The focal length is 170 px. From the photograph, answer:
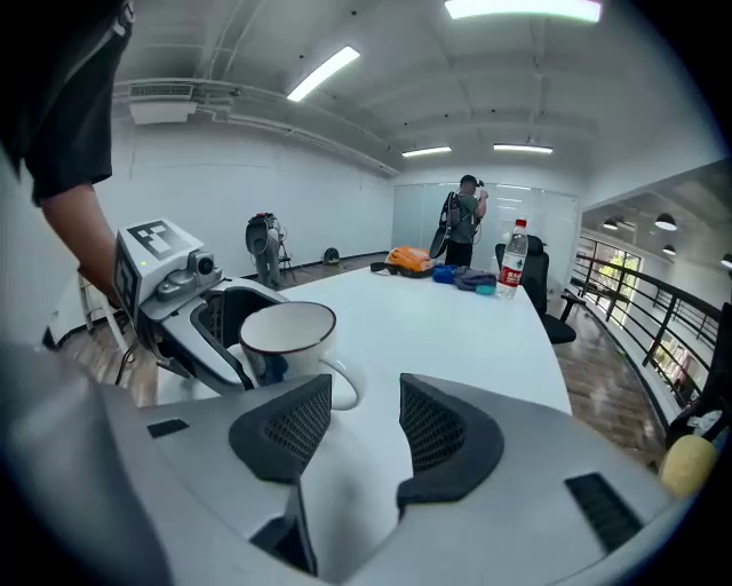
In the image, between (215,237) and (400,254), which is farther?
(215,237)

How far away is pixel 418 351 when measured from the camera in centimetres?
25.1

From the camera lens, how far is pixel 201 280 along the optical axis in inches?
5.47

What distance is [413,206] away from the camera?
207.37 inches

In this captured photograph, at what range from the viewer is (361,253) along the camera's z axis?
17.848 feet

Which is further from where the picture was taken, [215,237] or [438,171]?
[438,171]

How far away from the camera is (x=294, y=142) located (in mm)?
2987

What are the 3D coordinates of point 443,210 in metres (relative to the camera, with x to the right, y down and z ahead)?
(1.075, -1.074, 2.068)

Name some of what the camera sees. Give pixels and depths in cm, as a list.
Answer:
- bottle (515, 261): 39.3 cm
- orange bag (408, 259): 61.0 cm

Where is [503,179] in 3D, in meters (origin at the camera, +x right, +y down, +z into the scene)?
(3.812, -3.007, 3.417)

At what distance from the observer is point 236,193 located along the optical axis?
259.7 centimetres

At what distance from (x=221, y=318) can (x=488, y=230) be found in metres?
5.607

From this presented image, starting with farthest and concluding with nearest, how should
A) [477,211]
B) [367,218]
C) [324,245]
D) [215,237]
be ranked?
[367,218] > [324,245] > [215,237] > [477,211]

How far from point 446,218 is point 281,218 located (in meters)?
3.227

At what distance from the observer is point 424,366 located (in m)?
0.221

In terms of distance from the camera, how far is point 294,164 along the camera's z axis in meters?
3.191

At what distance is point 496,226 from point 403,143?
3.728 m

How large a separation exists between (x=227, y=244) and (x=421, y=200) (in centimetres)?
540.1
